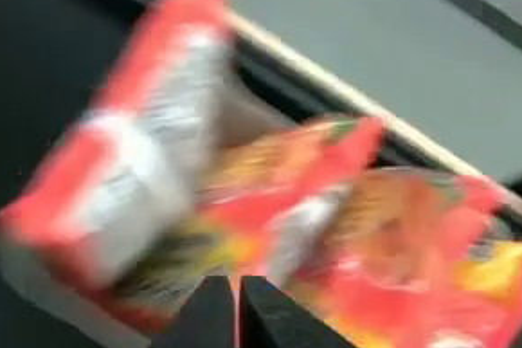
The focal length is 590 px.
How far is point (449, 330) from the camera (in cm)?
21.1
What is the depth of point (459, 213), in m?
0.225
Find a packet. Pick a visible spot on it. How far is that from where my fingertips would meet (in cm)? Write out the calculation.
Where the fingertips would meet: at (247, 307), depth ≈ 10.9 cm
Packet: at (108, 195), depth ≈ 20.6 cm
Ahead = object depth - fingertip depth = 20.6 - 10.9 = 9.7 cm
Right of the fingertips ≈ -3.9 cm
Down from the fingertips ≈ -2.3 cm
Total distance = √(ahead² + right² + down²) = √(9.7² + (-3.9)² + (-2.3)²) = 10.7 cm
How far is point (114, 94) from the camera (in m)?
0.212
